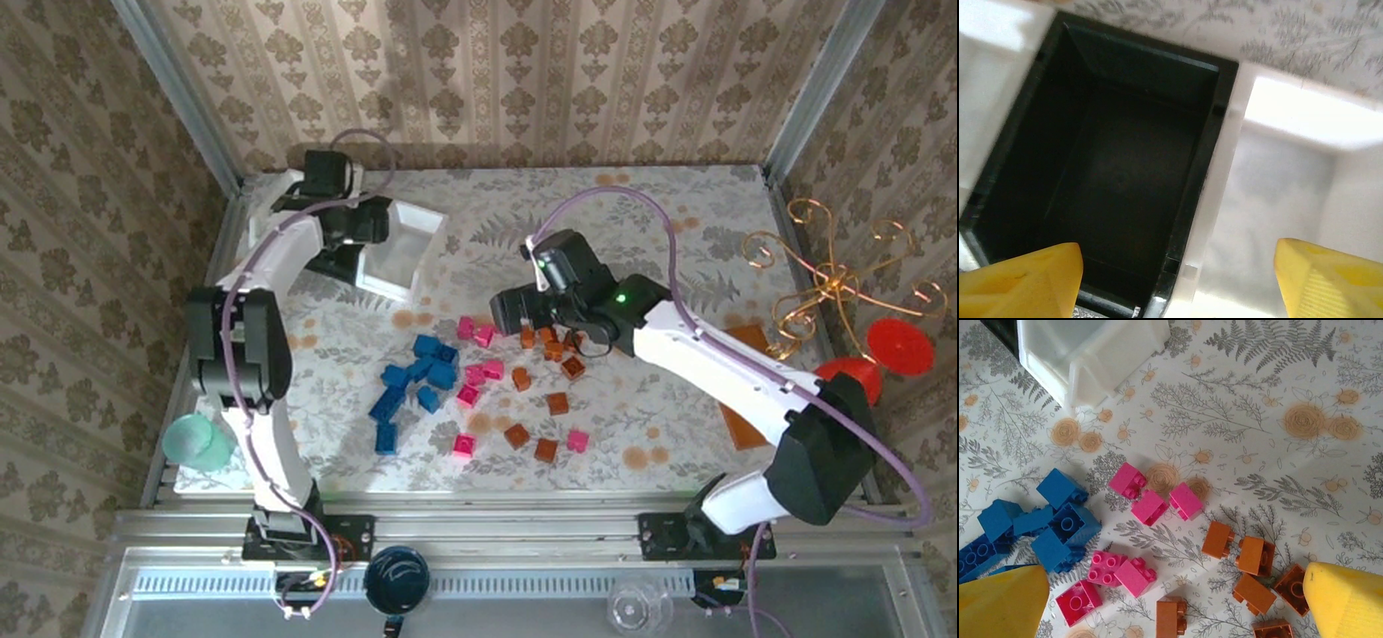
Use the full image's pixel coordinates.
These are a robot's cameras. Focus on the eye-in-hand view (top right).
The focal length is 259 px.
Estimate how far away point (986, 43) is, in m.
0.238
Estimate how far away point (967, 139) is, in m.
0.227
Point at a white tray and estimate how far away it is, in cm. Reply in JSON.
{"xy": [1290, 198], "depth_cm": 21.5}
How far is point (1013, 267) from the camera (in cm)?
7.3
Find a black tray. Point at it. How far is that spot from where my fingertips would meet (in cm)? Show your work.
Where the fingertips would meet: at (1177, 253), depth ~ 9.4 cm
Black tray: at (1124, 165), depth ~ 22.0 cm
Ahead = object depth - fingertip depth = 22.0 - 9.4 = 12.6 cm
Right of the fingertips ~ -4.3 cm
Down from the fingertips ~ -2.9 cm
Total distance = sqrt(ahead**2 + right**2 + down**2) = sqrt(12.6**2 + (-4.3)**2 + (-2.9)**2) = 13.6 cm
